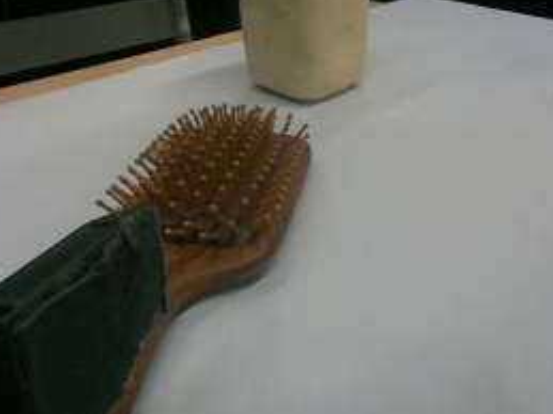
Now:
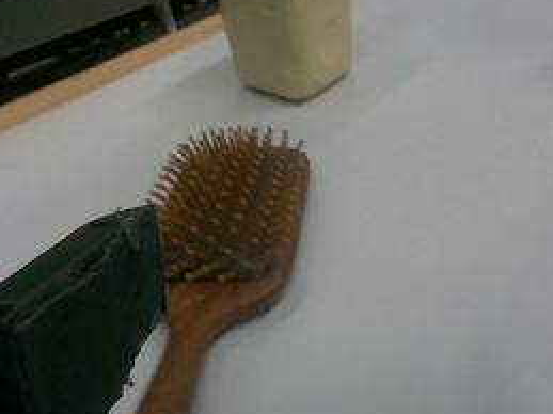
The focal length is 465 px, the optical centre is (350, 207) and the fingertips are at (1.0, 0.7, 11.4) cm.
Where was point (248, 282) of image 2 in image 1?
[231, 247]
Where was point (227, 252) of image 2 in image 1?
[212, 210]
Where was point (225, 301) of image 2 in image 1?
[203, 264]
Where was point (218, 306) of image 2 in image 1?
[196, 268]
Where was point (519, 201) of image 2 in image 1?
[526, 205]
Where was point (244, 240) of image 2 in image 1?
[233, 200]
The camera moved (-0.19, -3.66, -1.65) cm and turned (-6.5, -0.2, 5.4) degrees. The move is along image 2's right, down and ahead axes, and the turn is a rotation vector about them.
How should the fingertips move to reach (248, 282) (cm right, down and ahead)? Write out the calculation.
Same point in image 1: (231, 247)
Lens distortion: small
With the camera's turn undone = (231, 247) rotated by (6.5, 0.2, -5.4) degrees = (235, 205)
Shift in y = 205 - 282 = -77 px
Pixels from centre = 205 - 207 = -2 px
Depth = (focal length * move down - pixels from centre * move ahead) / shift = (465 * (-3.66) - (-2) * (-1.65)) / (-77) = (-1701.9 - 3.3) / (-77) = -1705.2 / (-77) = 22.1 cm
Right of the camera = (x - centre x) * depth / focal length = (248 - 350) * 22.1 / 465 = -4.8 cm
Down from the camera = (y - centre y) * depth / focal length = (282 - 207) * 22.1 / 465 = 3.6 cm
From the fingertips = (right, down, depth) - fingertips = (-4.8, 3.6, 22.1) - (1.0, 0.7, 11.4) = (-5.8, 2.9, 10.7) cm
Between the fingers? no
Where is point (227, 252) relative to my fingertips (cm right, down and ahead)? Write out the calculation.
Same point in image 1: (212, 210)
Lens distortion: small
With the camera's turn undone = (212, 210) rotated by (6.5, 0.2, -5.4) degrees = (212, 170)
Shift in y = 170 - 252 = -82 px
Pixels from centre = 170 - 207 = -37 px
Depth = (focal length * move down - pixels from centre * move ahead) / shift = (465 * (-3.66) - (-37) * (-1.65)) / (-82) = (-1701.9 - 61.05) / (-82) = -1762.95 / (-82) = 21.5 cm
Right of the camera = (x - centre x) * depth / focal length = (227 - 350) * 21.5 / 465 = -5.7 cm
Down from the camera = (y - centre y) * depth / focal length = (252 - 207) * 21.5 / 465 = 2.1 cm
From the fingertips = (right, down, depth) - fingertips = (-5.7, 2.1, 21.5) - (1.0, 0.7, 11.4) = (-6.7, 1.4, 10.1) cm
Between the fingers? no
